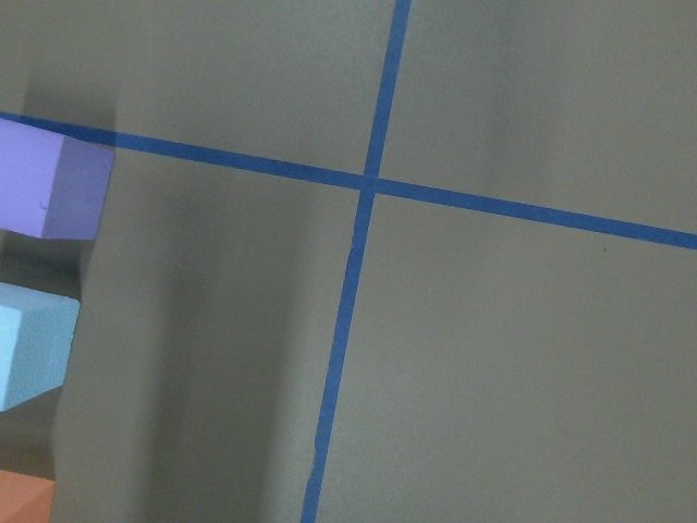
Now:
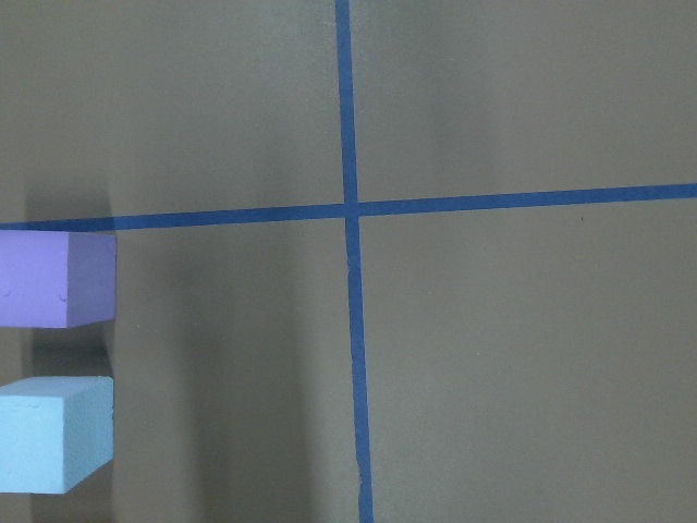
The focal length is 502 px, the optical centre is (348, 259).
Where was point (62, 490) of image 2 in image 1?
[2, 408]
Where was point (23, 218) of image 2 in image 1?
[19, 111]
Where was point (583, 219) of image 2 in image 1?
[607, 250]
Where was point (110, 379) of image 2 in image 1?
[77, 303]
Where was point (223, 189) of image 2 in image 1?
[239, 130]
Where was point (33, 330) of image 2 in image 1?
[6, 233]
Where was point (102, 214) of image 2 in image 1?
[105, 126]
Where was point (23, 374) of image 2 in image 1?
out of view
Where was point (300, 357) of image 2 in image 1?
[280, 325]
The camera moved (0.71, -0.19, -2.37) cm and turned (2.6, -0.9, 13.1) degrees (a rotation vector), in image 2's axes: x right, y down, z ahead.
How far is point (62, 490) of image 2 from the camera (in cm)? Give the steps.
In image 1: (2, 408)
Lens distortion: small
With the camera's turn undone = (2, 408) rotated by (-2.6, 0.9, -13.1) degrees = (53, 506)
Parallax in y = 506 - 490 = 16 px
Pixels from centre = 506 - 259 = 247 px
Depth = (focal length * move down - pixels from centre * move ahead) / parallax = (502 * (-0.19) - 247 * (-2.37)) / 16 = (-95.38 - (-585.39)) / 16 = 490.01 / 16 = 30.6 cm
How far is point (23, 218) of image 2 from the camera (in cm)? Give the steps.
In image 1: (19, 111)
Lens distortion: small
With the camera's turn undone = (19, 111) rotated by (-2.6, 0.9, -13.1) degrees = (11, 212)
Parallax in x = 11 - 23 = -12 px
Pixels from centre = 11 - 348 = -337 px
Depth = (focal length * move right - pixels from centre * move ahead) / parallax = (502 * 0.71 - (-337) * (-2.37)) / (-12) = (356.42 - 798.69) / (-12) = -442.27 / (-12) = 36.9 cm
